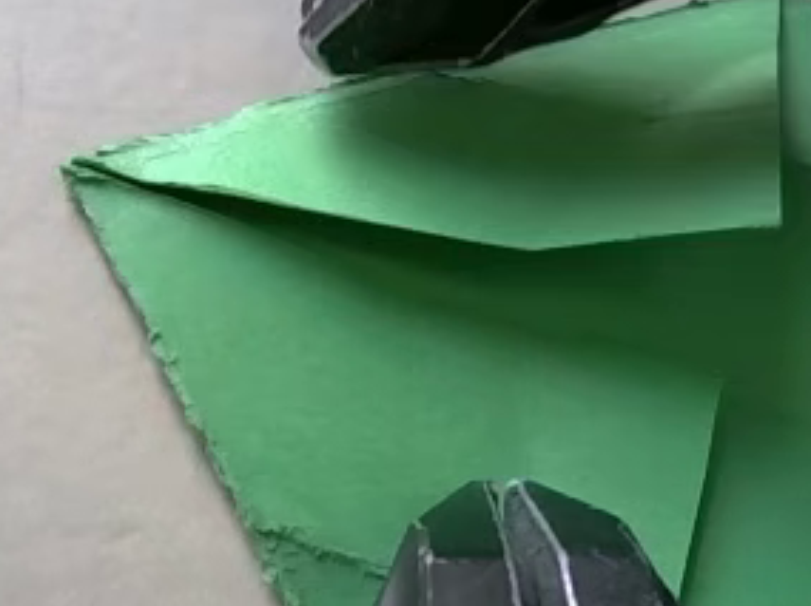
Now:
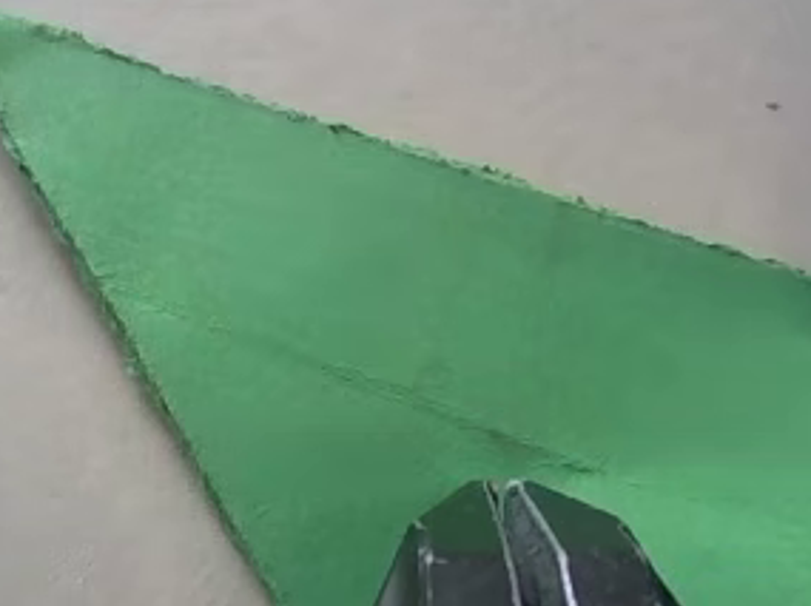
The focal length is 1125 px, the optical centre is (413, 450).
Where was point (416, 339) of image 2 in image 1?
hidden
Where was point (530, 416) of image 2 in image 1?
out of view
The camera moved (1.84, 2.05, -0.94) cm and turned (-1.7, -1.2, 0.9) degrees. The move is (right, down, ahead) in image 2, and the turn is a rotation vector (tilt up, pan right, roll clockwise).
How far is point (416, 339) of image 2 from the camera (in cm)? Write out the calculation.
Match in image 1: hidden, so can't triangulate
Estimated depth ≈ 10.9 cm
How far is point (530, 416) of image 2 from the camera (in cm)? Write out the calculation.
Match in image 1: out of view, so can't triangulate
Estimated depth ≈ 10.7 cm
